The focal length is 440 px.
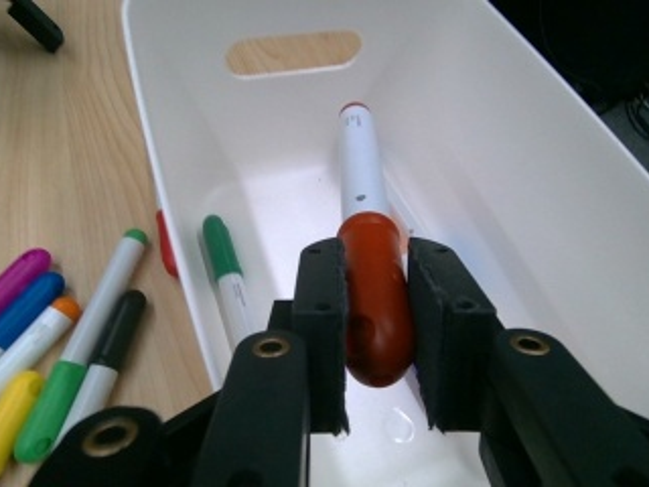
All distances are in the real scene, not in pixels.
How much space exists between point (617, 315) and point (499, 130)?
0.111 metres

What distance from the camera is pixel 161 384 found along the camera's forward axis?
9.74 inches

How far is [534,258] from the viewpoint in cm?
23.9

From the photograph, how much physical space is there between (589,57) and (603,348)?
1499 millimetres

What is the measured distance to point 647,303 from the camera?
0.185 metres

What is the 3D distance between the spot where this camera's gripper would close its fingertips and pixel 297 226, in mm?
199

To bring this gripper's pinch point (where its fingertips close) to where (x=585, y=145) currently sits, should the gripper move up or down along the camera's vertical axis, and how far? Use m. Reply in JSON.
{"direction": "up", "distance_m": 0.051}

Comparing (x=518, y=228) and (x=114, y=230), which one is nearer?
(x=518, y=228)

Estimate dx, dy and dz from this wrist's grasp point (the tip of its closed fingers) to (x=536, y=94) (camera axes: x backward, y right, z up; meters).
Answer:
(-0.100, 0.092, 0.080)

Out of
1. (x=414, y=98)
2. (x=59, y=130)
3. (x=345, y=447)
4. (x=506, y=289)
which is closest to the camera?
(x=345, y=447)

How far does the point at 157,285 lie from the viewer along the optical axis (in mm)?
278

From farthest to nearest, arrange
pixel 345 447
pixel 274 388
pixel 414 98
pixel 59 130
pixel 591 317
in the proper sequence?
pixel 59 130
pixel 414 98
pixel 345 447
pixel 591 317
pixel 274 388

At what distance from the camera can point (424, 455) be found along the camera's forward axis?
0.800 ft

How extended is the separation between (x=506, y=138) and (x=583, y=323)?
0.104 metres

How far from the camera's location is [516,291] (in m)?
0.257

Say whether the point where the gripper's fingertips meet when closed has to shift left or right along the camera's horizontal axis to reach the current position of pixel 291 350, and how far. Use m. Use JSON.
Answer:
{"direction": "left", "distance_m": 0.017}

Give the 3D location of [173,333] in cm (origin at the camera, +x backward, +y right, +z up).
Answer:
(-26.3, -8.9, -5.3)

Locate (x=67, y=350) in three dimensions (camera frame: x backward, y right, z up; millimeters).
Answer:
(-235, -135, -56)

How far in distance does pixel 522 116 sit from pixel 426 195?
0.326 feet

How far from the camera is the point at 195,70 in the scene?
0.779 ft

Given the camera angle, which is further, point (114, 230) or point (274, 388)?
point (114, 230)

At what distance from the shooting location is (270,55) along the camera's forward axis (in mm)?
409

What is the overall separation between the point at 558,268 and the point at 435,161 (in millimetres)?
109

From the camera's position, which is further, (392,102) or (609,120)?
(609,120)

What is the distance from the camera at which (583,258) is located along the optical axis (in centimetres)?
21.1

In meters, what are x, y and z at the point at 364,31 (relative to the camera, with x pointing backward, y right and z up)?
(-0.258, 0.023, 0.125)

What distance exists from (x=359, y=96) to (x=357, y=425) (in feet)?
0.685
